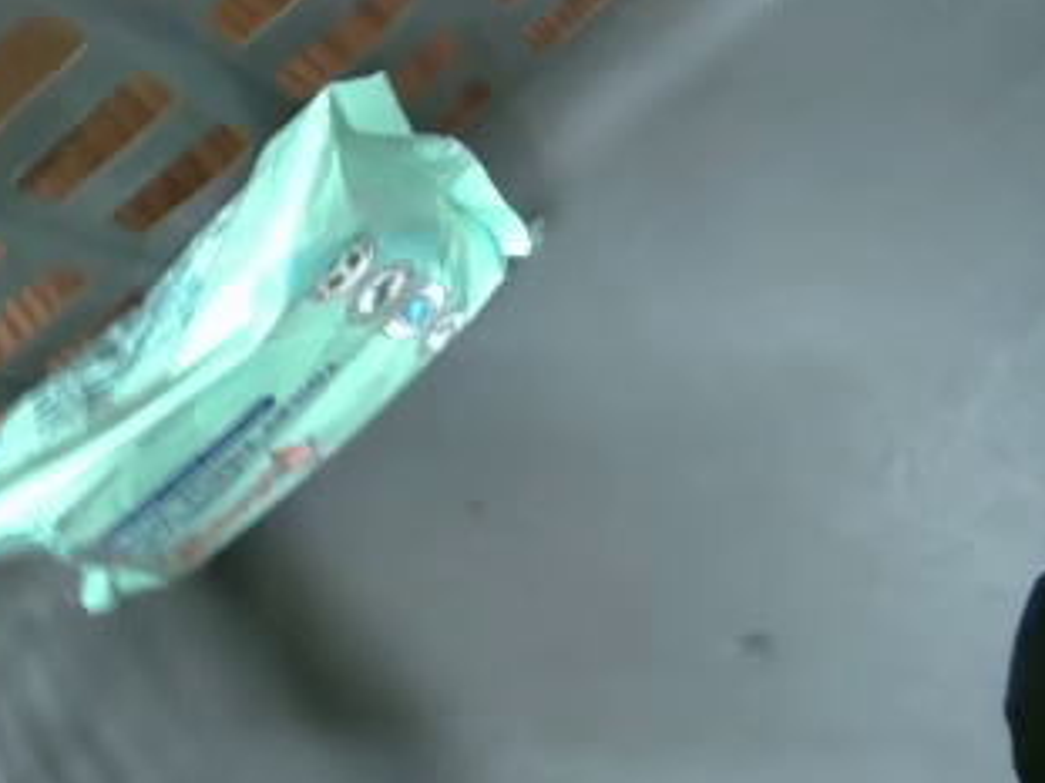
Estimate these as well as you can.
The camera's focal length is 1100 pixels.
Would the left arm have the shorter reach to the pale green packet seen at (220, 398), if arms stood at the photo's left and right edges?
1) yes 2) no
1
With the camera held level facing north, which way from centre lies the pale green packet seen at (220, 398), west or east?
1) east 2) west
2
